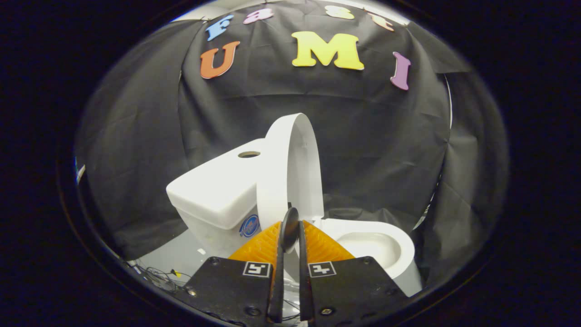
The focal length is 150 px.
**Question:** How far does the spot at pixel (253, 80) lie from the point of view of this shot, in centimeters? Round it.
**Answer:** 78 centimeters

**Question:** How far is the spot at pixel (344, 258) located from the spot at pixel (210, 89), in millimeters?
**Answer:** 1277 millimeters

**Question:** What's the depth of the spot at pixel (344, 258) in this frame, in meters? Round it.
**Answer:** 0.08 meters

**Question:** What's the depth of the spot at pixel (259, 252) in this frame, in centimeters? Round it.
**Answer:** 9 centimeters

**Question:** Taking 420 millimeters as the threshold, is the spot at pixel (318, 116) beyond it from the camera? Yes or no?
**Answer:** yes

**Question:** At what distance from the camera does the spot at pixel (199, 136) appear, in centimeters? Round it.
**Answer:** 104 centimeters

